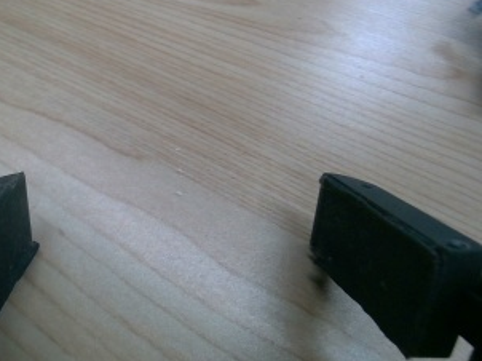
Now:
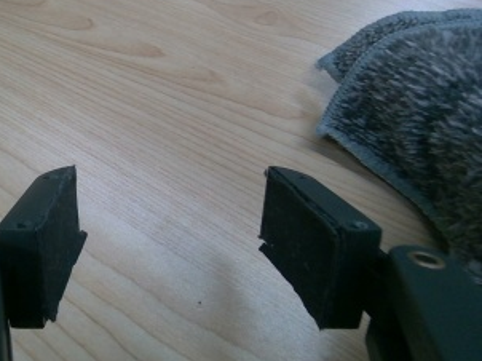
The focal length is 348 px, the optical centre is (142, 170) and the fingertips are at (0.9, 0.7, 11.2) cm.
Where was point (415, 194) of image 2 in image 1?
out of view
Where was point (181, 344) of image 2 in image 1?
out of view
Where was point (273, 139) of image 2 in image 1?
[430, 104]
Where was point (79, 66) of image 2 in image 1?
[149, 15]
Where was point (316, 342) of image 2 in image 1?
out of view
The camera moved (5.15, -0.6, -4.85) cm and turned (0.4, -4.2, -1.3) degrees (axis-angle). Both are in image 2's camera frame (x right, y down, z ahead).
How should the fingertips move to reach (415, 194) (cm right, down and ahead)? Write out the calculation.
Same point in image 1: out of view, so can't triangulate
Depth by eye ≈ 14.0 cm
Right of the camera = (x − centre x) × depth / focal length = (415 − 142) × 14.0 / 348 = 11.0 cm
Down from the camera = (y − centre y) × depth / focal length = (194 − 170) × 14.0 / 348 = 1.0 cm
Offset = (right, down, depth) − fingertips = (11.0, 1.0, 14.0) − (0.9, 0.7, 11.2) = (10.1, 0.3, 2.8) cm
Would the fingertips close on that exact spot? no
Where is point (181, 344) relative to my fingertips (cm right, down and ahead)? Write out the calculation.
Same point in image 1: out of view, so can't triangulate
Depth by eye ≈ 12.5 cm
Right of the camera = (x − centre x) × depth / focal length = (181 − 142) × 12.5 / 348 = 1.4 cm
Down from the camera = (y − centre y) × depth / focal length = (344 − 170) × 12.5 / 348 = 6.2 cm
Offset = (right, down, depth) − fingertips = (1.4, 6.2, 12.5) − (0.9, 0.7, 11.2) = (0.5, 5.5, 1.3) cm
Would the fingertips close on that exact spot? no
